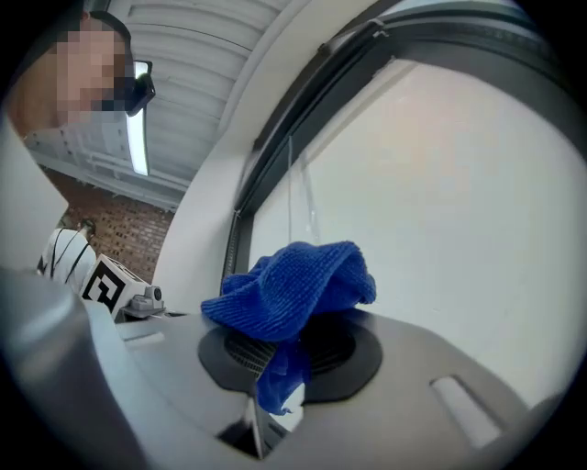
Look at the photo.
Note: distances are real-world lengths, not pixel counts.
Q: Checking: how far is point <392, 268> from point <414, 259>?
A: The direct distance between point <392, 268> and point <414, 259> works out to 1.1 inches.
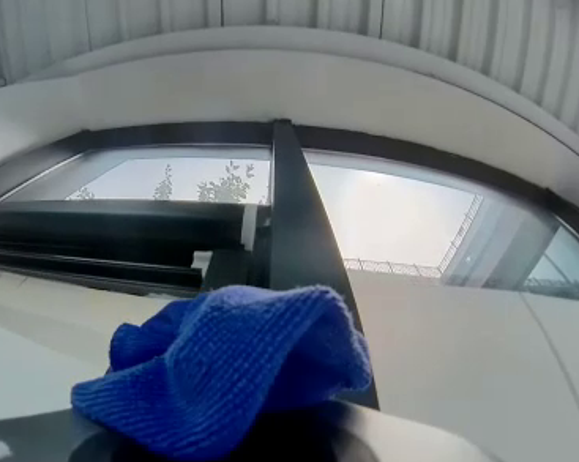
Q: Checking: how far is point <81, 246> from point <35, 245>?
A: The direct distance between point <81, 246> and point <35, 245> works out to 3.0 inches.
